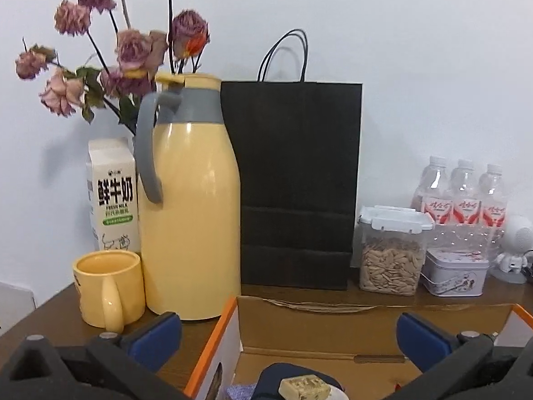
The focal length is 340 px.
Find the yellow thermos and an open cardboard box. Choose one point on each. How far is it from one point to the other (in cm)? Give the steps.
Yellow thermos: pixel (188, 219), depth ≈ 39.2 cm
Open cardboard box: pixel (376, 325), depth ≈ 34.5 cm
Difference in the image plane ≈ 24.3 cm
Depth difference = 39.2 - 34.5 = 4.7 cm
Total distance = sqrt(difference in the image plane^2 + depth difference^2) = sqrt(24.3^2 + 4.7^2) = 24.8 cm
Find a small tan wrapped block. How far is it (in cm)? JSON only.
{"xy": [304, 389], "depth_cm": 21.7}
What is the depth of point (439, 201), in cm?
57.6
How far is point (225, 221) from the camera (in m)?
0.423
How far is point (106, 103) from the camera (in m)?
0.468
